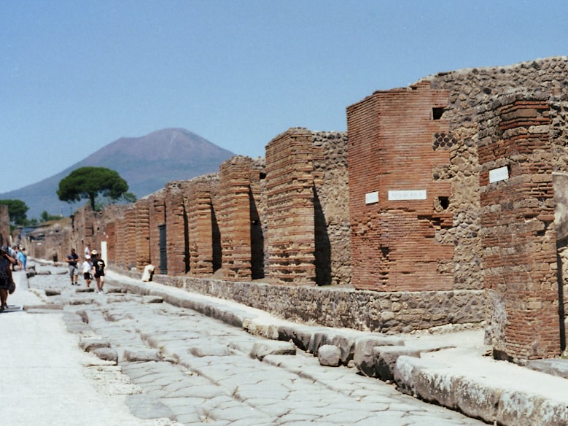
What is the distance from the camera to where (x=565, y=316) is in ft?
24.3

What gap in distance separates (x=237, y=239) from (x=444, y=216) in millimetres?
6526

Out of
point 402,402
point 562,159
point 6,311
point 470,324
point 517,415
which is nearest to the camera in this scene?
point 517,415

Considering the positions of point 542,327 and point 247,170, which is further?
point 247,170

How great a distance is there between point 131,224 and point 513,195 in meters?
21.1

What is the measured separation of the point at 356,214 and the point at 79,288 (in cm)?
1248

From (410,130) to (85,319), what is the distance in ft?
23.7

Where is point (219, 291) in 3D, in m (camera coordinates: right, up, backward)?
(-1.34, -1.63, -16.07)

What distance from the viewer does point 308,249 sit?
488 inches

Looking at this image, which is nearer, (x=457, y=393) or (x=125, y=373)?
(x=457, y=393)

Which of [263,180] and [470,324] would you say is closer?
[470,324]

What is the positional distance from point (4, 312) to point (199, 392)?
9227 mm

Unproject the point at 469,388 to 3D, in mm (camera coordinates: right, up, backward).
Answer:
(1414, -1340, -5954)

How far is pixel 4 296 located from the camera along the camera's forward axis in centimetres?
1519

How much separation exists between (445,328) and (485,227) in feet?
7.00

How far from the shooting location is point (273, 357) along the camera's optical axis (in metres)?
8.72

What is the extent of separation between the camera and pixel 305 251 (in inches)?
488

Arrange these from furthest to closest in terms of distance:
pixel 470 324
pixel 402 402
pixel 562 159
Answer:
pixel 470 324
pixel 562 159
pixel 402 402

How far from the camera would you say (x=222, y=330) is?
38.3ft

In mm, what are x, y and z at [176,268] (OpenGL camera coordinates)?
(-2952, -1506, -21050)

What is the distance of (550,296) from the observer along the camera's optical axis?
7.20 meters

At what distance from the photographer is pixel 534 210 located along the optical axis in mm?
7251

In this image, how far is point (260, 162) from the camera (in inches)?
657
